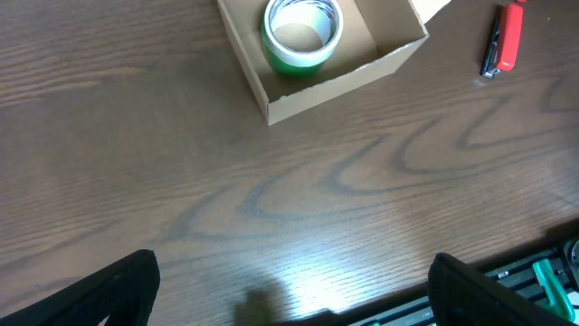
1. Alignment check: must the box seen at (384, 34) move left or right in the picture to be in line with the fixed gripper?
left
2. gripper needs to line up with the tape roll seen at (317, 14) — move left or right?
right
